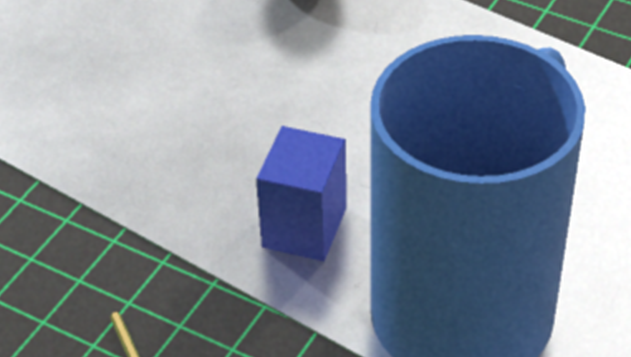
[request] Is the block at [302, 192] nearer the camera than the mug at [467, 233], or is it the reverse?
[reply] The mug.
[request] At what distance from the camera does the point at [393, 182] appear?
[reply] 50.6 centimetres.
[request] Say which is nearer to the lens: the point at [338, 177] or the point at [375, 167].
[reply] The point at [375, 167].
[request] Does the point at [434, 270] or the point at [355, 166] sit farther from the camera?
[reply] The point at [355, 166].
[request] The block at [302, 192] and the mug at [467, 233]: distance?
[reply] 10.1 centimetres.
[request] How far is the point at [616, 106] from where the picture was taken?
[reply] 67.2 centimetres.
[request] I need to know if the point at [587, 286] is closer than 100 centimetres to the camera.
[reply] Yep.
